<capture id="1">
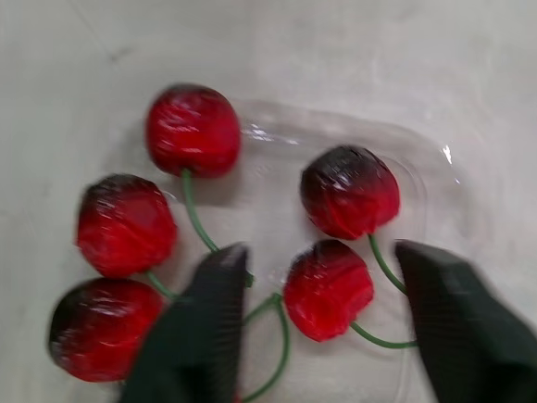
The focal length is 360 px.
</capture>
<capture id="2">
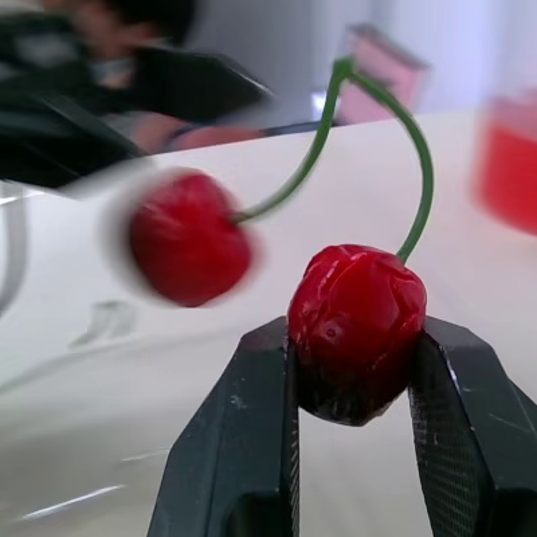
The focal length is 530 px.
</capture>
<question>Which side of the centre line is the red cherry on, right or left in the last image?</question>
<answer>Right.</answer>
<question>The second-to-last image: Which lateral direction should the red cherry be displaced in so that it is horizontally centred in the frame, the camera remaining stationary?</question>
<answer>Right.</answer>
